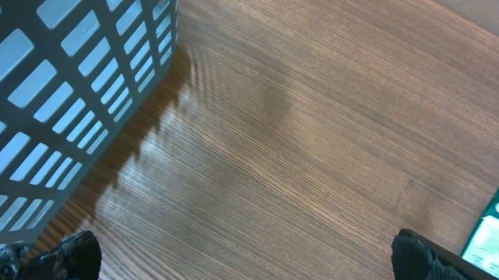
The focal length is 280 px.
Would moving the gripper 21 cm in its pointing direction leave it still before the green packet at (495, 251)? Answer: no
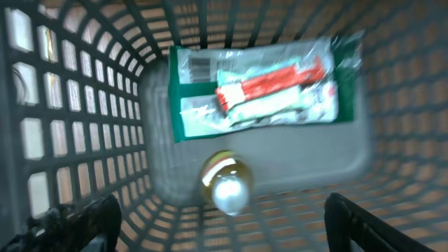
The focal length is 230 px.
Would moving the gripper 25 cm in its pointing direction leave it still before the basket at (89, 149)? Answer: no
